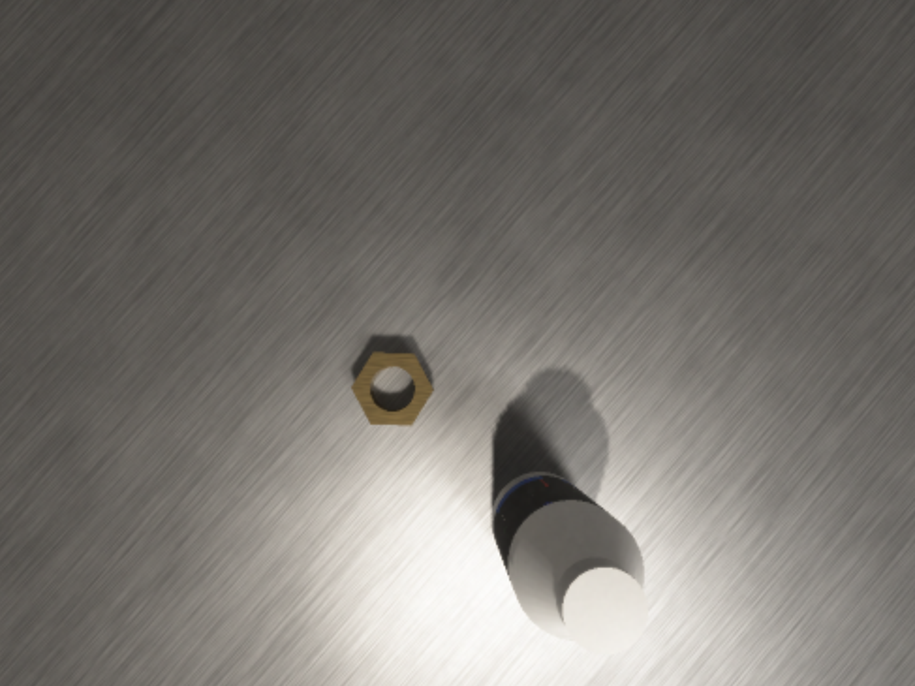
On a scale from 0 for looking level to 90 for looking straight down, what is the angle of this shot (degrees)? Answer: 87
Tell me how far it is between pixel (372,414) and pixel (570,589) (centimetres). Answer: 15.5
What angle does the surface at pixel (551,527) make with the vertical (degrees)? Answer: 27
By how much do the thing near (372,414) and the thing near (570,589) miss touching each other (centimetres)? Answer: 6.3
